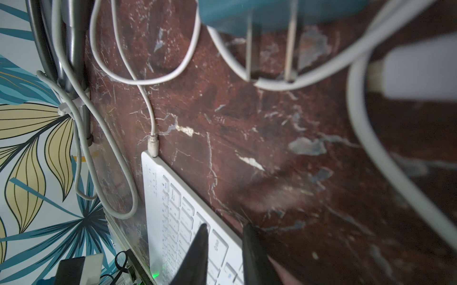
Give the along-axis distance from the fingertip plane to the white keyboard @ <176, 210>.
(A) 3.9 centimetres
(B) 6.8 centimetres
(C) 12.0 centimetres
A
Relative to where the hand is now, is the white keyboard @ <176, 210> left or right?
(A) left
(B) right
A
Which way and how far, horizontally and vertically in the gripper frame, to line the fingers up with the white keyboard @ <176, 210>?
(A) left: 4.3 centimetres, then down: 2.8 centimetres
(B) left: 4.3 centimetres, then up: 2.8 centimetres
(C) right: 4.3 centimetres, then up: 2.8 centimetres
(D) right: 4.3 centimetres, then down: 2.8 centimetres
A
